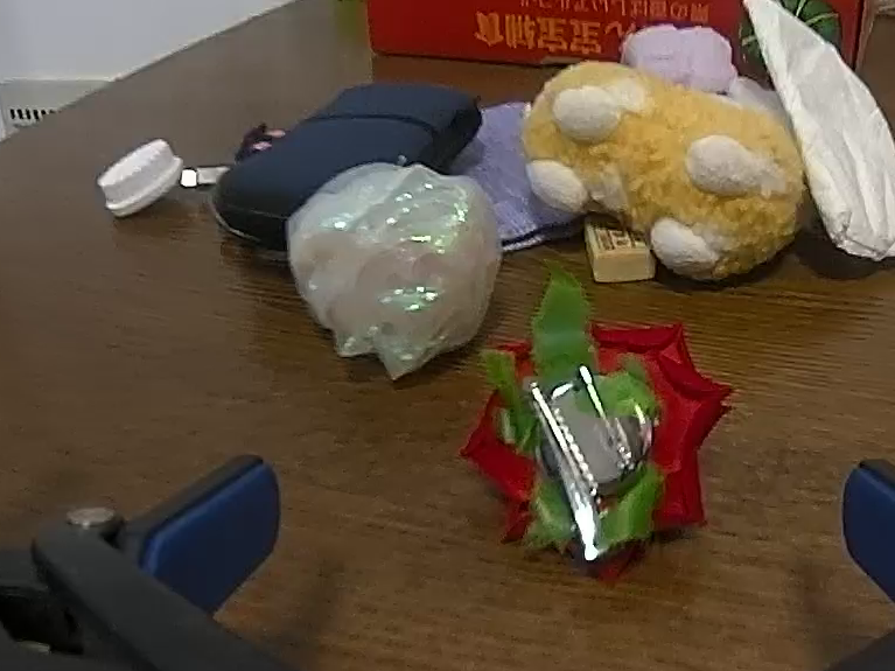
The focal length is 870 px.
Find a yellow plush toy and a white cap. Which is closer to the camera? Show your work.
Yellow plush toy: pixel (700, 174), depth ≈ 27.6 cm
White cap: pixel (142, 174), depth ≈ 35.3 cm
Depths: 27.6 < 35.3
Closer to the camera: yellow plush toy
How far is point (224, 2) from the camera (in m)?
1.012
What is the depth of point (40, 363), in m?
0.264
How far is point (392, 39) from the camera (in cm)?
56.5
